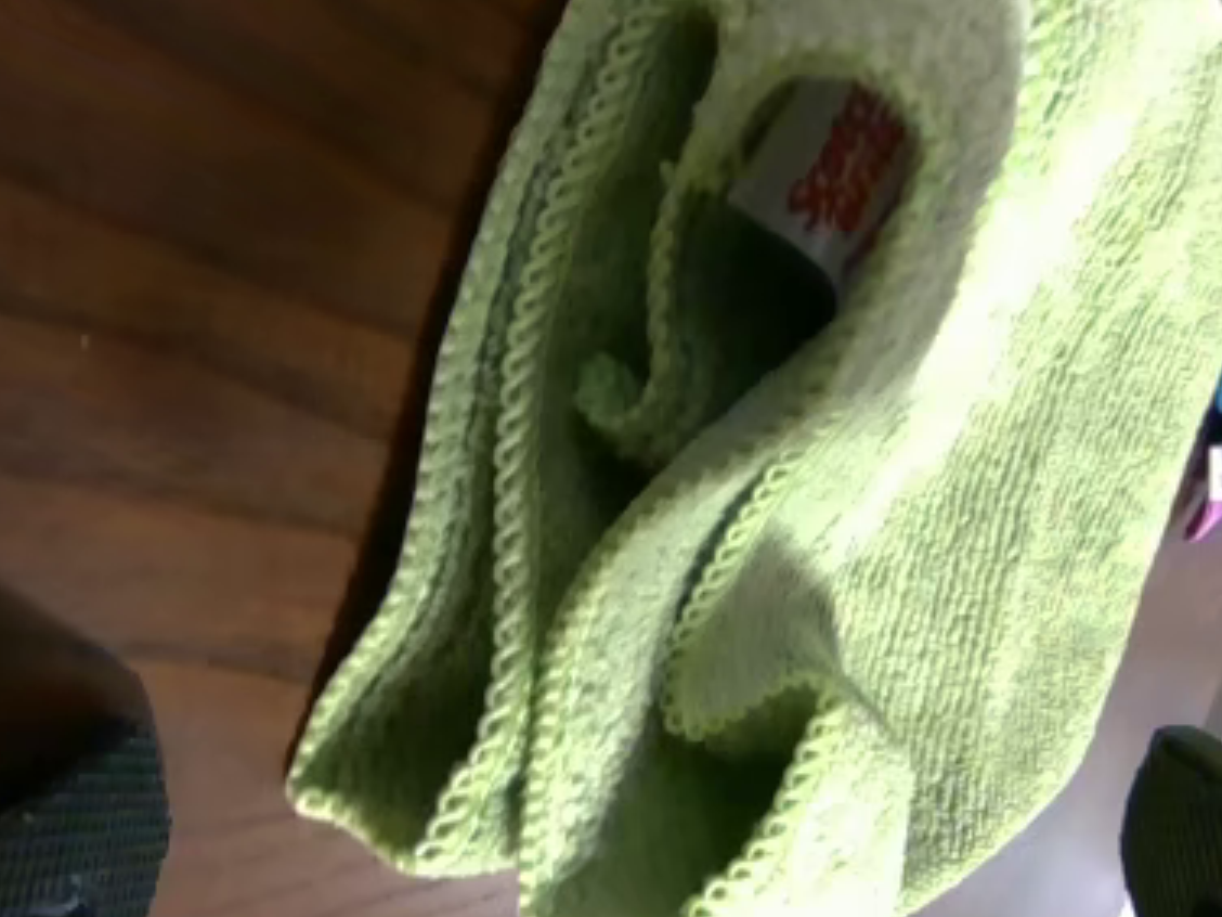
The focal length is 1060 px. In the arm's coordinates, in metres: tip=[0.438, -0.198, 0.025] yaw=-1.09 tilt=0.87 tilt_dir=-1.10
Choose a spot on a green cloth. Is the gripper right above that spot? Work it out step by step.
Green cloth: at (713, 694)
Spot straight below the gripper: (551, 729)
Error right in the picture: about 0.017 m
Error up in the picture: about -0.003 m
Picture right, in the arm's axes = (cos(yaw), sin(yaw)) = (cos(-1.09), sin(-1.09)) = (0.462, -0.887)
Picture up, in the arm's axes = (-sin(yaw), cos(yaw)) = (0.887, 0.462)
Move = error right * picture right + error up * picture up = 0.017 * (0.462, -0.887) + (-0.003) * (0.887, 0.462) = (0.005, -0.016) m
New position = tip + move = (0.438, -0.198) + (0.005, -0.016) = (0.443, -0.214) m
Distance to move = sqrt(0.005^2 + (-0.016)^2) = 0.017 m
Lined up (within 0.02 m)? 0.017 < 0.02, so yes
